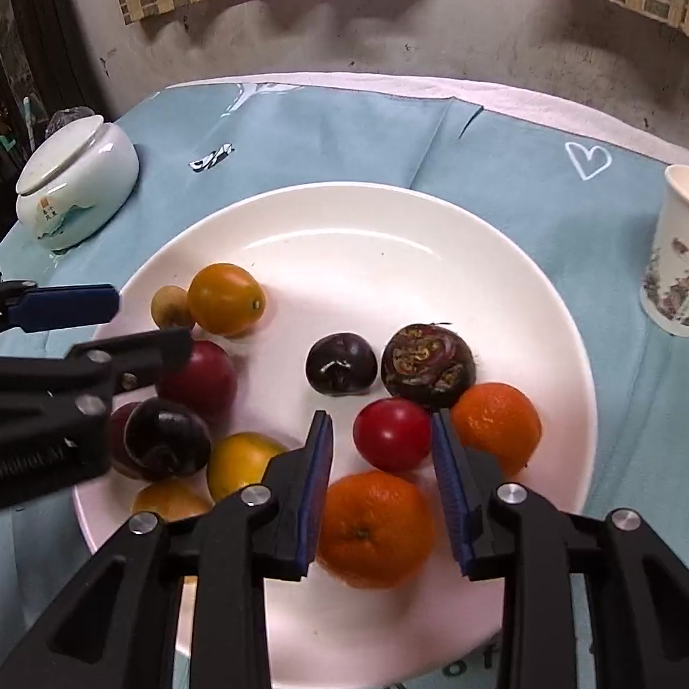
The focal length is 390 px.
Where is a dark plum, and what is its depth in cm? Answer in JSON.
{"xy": [340, 364], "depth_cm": 16.2}
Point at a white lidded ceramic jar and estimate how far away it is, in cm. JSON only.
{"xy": [75, 184], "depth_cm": 22.5}
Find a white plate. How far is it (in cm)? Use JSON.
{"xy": [364, 228], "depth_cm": 21.5}
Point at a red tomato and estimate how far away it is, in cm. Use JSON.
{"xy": [393, 433], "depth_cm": 14.0}
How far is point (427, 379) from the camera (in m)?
0.155
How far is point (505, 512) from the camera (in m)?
0.072
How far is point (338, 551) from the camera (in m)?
0.110
